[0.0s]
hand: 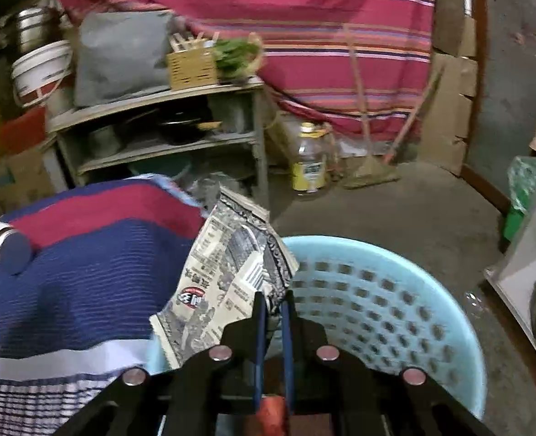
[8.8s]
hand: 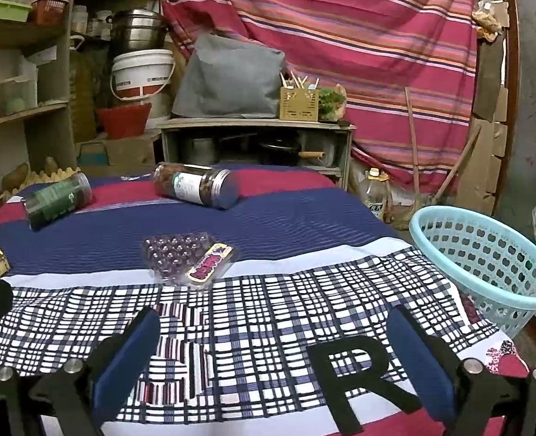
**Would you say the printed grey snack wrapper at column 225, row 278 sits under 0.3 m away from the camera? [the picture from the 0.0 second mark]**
yes

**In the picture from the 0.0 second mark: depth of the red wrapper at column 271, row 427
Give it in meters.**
0.239 m

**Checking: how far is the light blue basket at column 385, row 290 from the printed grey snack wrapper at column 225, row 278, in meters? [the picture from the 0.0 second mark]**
0.182 m

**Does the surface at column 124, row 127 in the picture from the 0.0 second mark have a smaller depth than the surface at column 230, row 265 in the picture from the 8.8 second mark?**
no

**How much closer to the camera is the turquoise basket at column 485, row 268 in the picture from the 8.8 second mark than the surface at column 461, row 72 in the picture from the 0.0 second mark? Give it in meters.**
0.750 m

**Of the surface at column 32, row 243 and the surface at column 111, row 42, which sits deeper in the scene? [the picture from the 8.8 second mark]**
the surface at column 111, row 42

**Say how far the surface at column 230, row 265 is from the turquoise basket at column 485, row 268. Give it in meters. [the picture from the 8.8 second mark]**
0.448 m

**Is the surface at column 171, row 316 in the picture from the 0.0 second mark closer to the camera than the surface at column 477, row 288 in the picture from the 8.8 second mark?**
yes

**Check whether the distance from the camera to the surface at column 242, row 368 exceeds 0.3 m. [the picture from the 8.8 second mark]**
no

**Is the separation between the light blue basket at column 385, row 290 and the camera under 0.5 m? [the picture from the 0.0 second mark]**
yes

